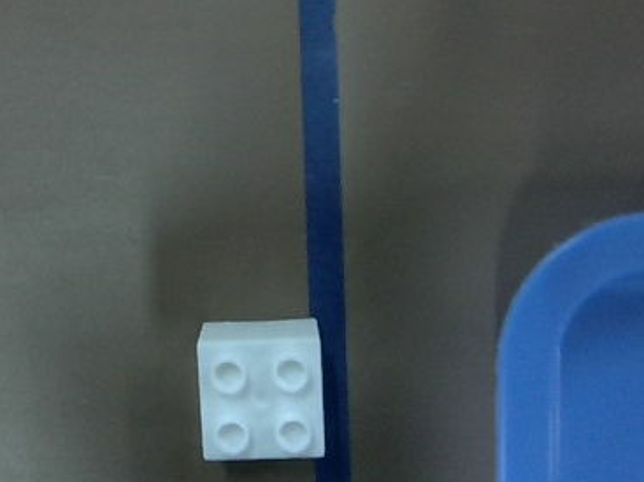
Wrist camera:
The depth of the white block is 8.3 inches.
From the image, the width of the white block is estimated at 1.2 inches.
